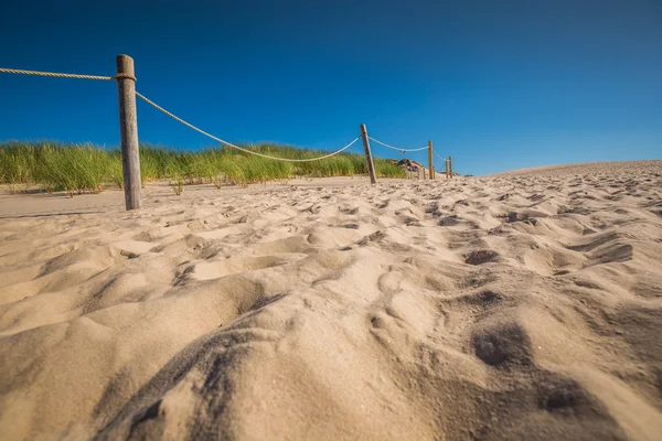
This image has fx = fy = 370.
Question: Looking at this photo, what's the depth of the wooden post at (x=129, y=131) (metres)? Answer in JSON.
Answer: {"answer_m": 2.661}

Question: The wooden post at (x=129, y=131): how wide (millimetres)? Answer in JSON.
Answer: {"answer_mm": 127}

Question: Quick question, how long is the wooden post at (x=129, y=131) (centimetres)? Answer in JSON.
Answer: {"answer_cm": 110.0}

